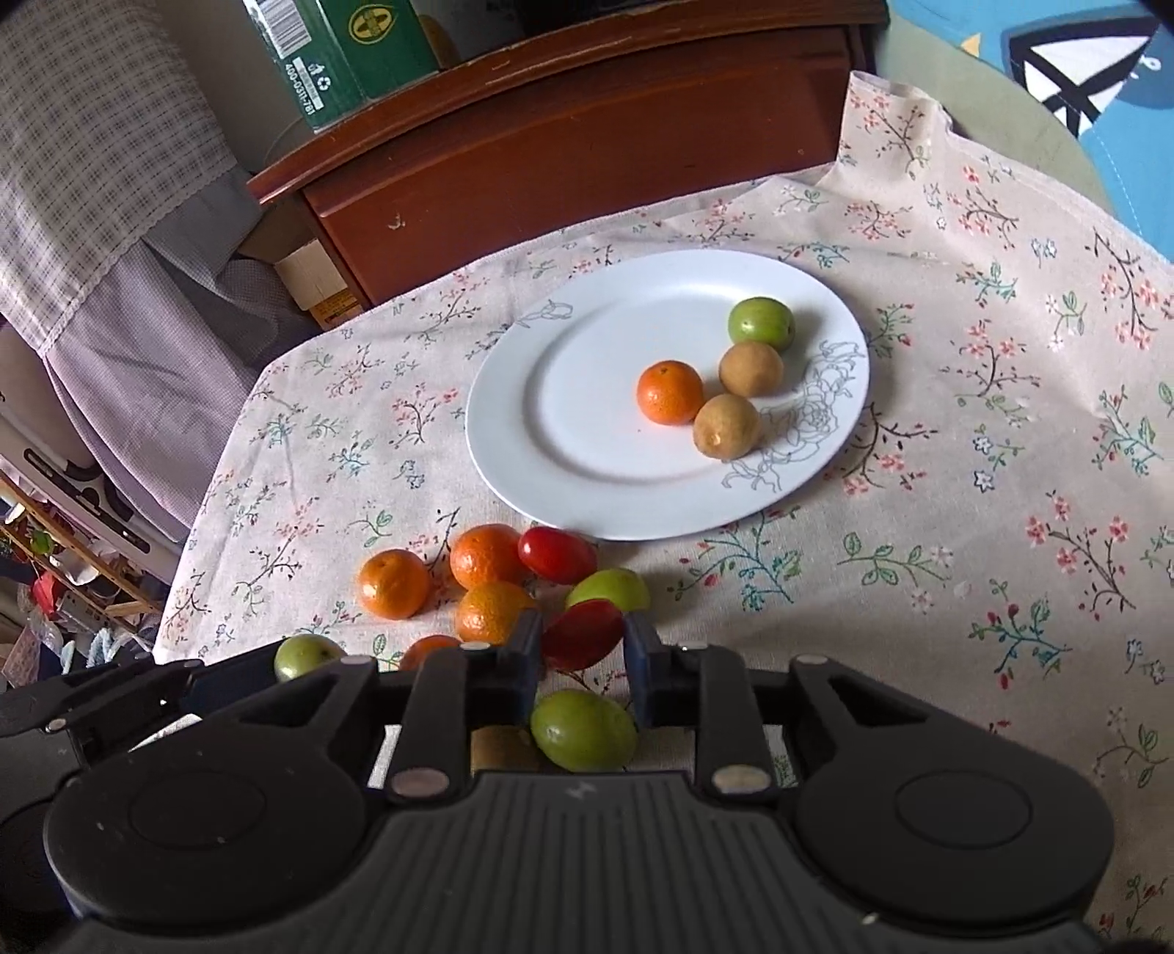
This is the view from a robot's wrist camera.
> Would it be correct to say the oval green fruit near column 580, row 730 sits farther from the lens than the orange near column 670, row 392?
No.
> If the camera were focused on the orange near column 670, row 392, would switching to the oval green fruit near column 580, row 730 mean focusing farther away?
No.
